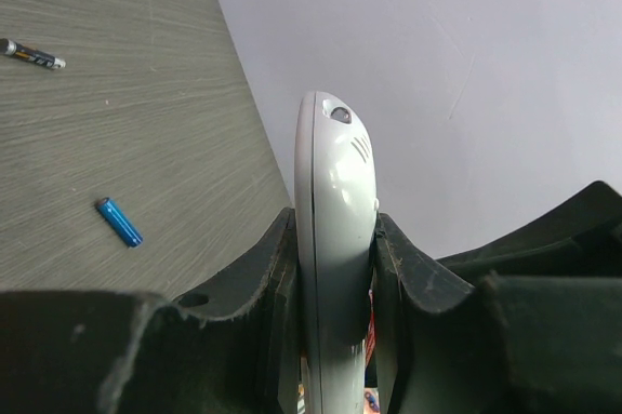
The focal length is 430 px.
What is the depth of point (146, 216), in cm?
35.2
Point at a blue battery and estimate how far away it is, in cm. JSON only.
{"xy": [106, 207], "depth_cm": 29.9}
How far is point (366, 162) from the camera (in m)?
0.102
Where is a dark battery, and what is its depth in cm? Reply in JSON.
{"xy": [11, 48], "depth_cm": 25.9}
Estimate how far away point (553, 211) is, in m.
0.213
